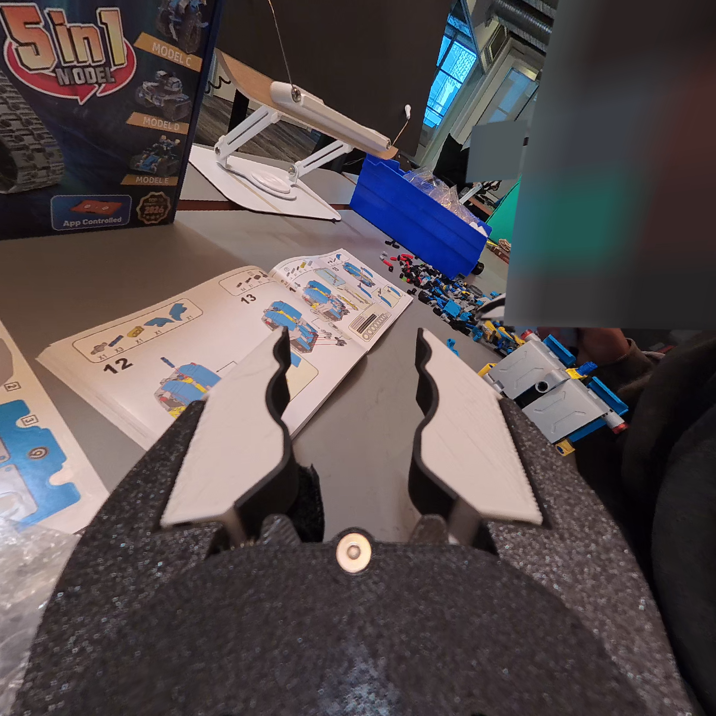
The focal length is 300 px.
> From where the camera stands, is the spot at (x=197, y=4) or the spot at (x=278, y=20) closer?
A) the spot at (x=197, y=4)
B) the spot at (x=278, y=20)
A
> From where the camera stands, is the spot at (x=11, y=156) or the spot at (x=710, y=604) closer?
A) the spot at (x=710, y=604)
B) the spot at (x=11, y=156)
B
> From where the camera stands, is the spot at (x=608, y=431) or the spot at (x=545, y=349) closer?
A) the spot at (x=608, y=431)
B) the spot at (x=545, y=349)
B
> Camera distance of the spot at (x=382, y=573)?
A) 10.4 cm
B) 4.9 cm
C) 46.9 cm
D) 22.1 cm
B
